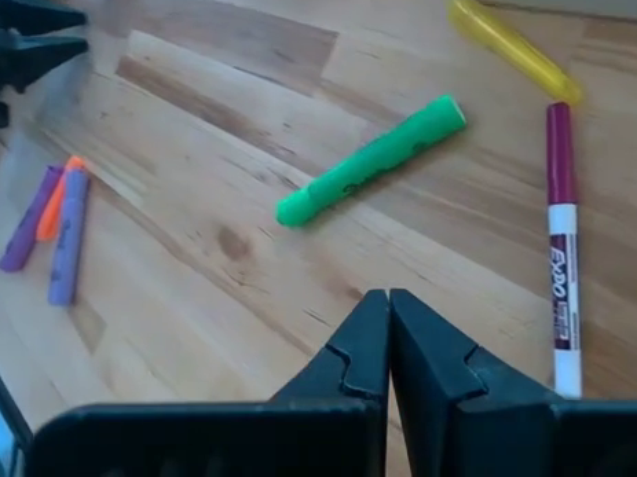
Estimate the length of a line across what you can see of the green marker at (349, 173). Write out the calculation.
Real size ≈ 12.0 cm
Edges: (276, 218), (458, 108)
Size in the image = sqrt((458 - 276)^2 + (218 - 108)^2) = 213 px
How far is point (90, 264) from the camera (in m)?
0.384
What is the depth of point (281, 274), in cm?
27.8
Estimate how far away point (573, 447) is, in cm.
3.5
